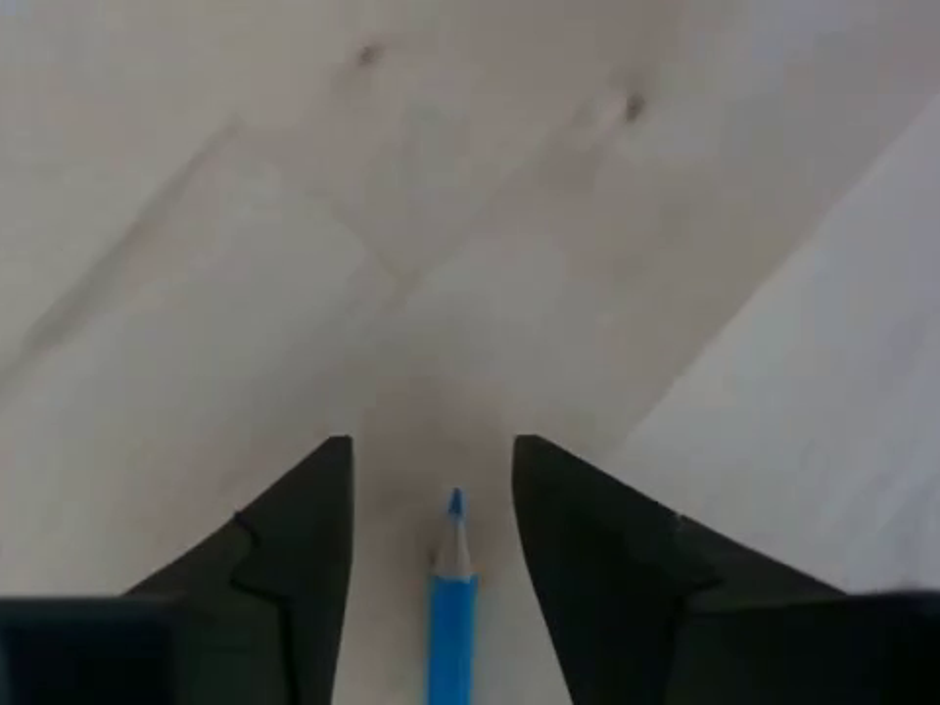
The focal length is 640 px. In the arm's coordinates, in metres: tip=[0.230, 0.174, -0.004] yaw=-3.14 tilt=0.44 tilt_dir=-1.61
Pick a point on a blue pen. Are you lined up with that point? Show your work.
Blue pen: pixel (451, 604)
Going straight down, the gripper lands at: (434, 464)
Gap right in the picture ≈ 0.003 m
Gap up in the picture ≈ -0.026 m
Picture right, in the arm's axes = (cos(yaw), sin(yaw)) = (cos(-3.14), sin(-3.14)) = (-1.000, -0.002)
Picture up, in the arm's axes = (-sin(yaw), cos(yaw)) = (0.002, -1.000)
Move = gap right · picture right + gap up · picture up = 0.003 · (-1.000, -0.002) + (-0.026) · (0.002, -1.000) = (-0.003, 0.026) m
Goal = tip + move = (0.230, 0.174) + (-0.003, 0.026) = (0.227, 0.200) m
Distance to move = √((-0.003)² + 0.026²) = 0.026 m
Lined up (within 0.02 m)? 0.026 ≥ 0.02, so no
